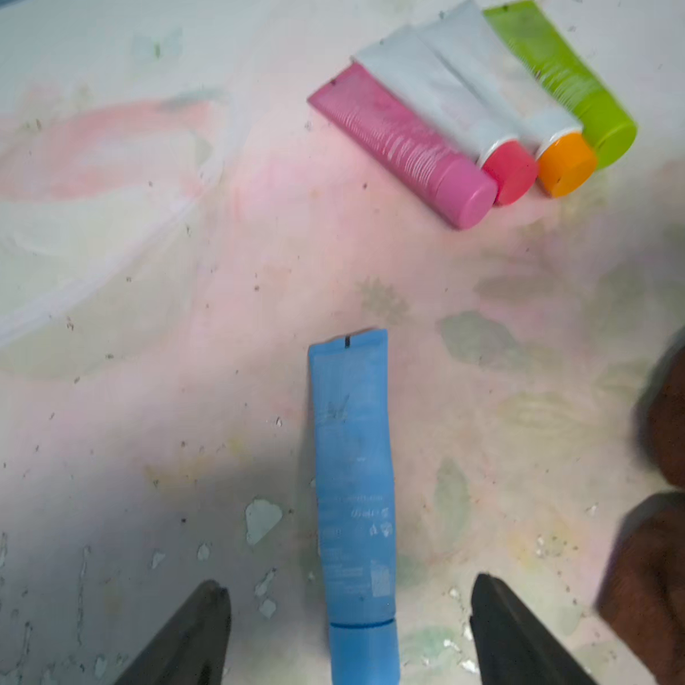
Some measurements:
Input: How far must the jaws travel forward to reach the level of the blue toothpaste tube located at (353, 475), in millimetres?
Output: 68
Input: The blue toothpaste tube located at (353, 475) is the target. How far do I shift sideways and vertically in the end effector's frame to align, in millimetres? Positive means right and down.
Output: 1, 32
